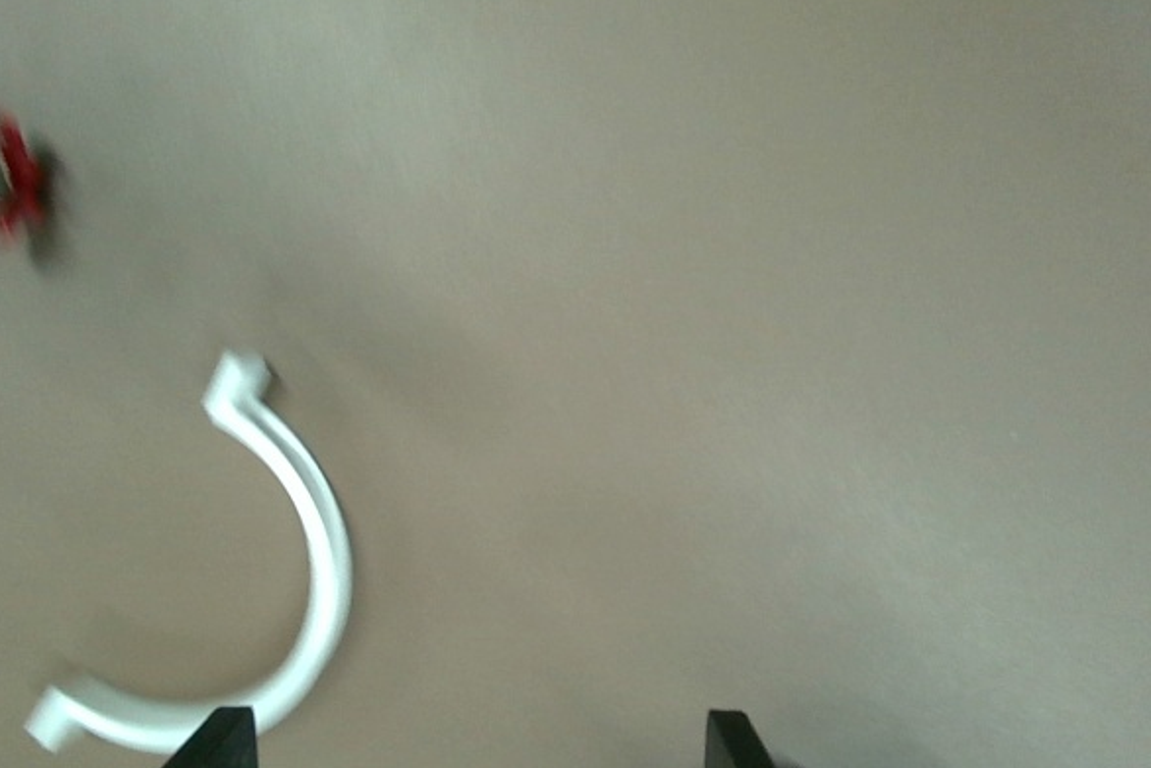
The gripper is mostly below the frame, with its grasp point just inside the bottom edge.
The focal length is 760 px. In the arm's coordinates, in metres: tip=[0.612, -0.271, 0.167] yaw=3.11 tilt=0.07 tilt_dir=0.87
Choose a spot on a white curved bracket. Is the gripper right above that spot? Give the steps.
White curved bracket: pixel (75, 708)
Where the gripper would land: (522, 548)
Gap right in the image ≈ -0.199 m
Gap up in the image ≈ -0.068 m
Image right, in the arm's axes = (cos(yaw), sin(yaw)) = (cos(3.11), sin(3.11)) = (-1.000, 0.032)
Image up, in the arm's axes = (-sin(yaw), cos(yaw)) = (-0.032, -1.000)
Move = gap right × image right + gap up × image up = -0.199 × (-1.000, 0.032) + (-0.068) × (-0.032, -1.000) = (0.201, 0.062) m
New position = tip + move = (0.612, -0.271) + (0.201, 0.062) = (0.813, -0.209) m
Distance to move = √(0.201² + 0.062²) = 0.210 m
Lined up (within 0.02 m)? 0.210 ≥ 0.02, so no
